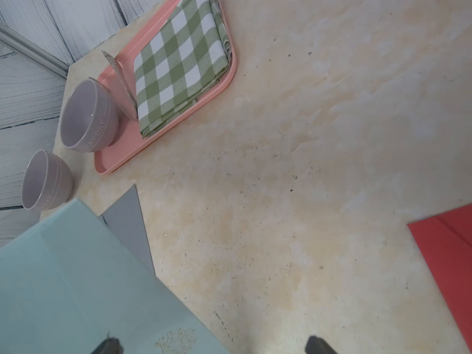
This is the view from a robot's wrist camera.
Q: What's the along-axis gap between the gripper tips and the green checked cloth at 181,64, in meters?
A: Around 0.336 meters.
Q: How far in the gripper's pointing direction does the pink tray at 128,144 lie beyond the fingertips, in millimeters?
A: Around 343 millimeters.
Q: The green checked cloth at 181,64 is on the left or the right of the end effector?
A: Left.
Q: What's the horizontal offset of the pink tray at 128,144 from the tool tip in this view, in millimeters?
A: Left 146 millimeters.
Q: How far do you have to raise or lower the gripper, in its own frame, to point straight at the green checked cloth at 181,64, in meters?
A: Up 0.101 meters.
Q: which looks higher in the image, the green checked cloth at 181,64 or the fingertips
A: The green checked cloth at 181,64.
